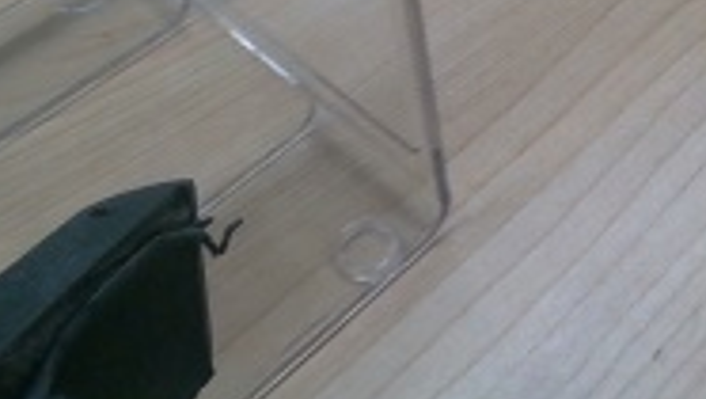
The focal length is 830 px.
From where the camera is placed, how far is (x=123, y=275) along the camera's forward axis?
8.0 centimetres

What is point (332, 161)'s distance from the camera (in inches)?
8.01

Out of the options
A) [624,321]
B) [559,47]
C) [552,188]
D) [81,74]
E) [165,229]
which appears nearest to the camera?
[165,229]

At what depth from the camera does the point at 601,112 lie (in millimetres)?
199

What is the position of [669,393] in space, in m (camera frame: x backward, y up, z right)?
(-0.159, -0.039, 0.064)

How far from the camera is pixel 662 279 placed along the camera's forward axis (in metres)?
0.172

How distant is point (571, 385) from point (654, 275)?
0.031 meters

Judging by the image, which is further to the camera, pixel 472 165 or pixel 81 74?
pixel 81 74

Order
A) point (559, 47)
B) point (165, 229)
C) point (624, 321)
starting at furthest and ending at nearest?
point (559, 47)
point (624, 321)
point (165, 229)

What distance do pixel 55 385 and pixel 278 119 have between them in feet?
0.482

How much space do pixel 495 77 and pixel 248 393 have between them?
3.84 inches

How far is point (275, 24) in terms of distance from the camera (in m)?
0.217

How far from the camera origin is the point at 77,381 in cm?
7.4

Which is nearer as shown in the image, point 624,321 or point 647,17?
point 624,321

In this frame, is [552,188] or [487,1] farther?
[487,1]

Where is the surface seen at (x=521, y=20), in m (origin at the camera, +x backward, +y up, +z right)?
(-0.219, 0.049, 0.046)

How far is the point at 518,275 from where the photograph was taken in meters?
0.179

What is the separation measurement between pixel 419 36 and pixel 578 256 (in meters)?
0.074

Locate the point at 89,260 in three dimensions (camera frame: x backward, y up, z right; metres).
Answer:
(-0.080, -0.005, -0.023)

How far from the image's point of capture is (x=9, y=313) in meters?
0.072

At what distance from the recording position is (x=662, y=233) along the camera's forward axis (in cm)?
17.8

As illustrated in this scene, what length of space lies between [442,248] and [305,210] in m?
0.034

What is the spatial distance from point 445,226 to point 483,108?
0.035 metres
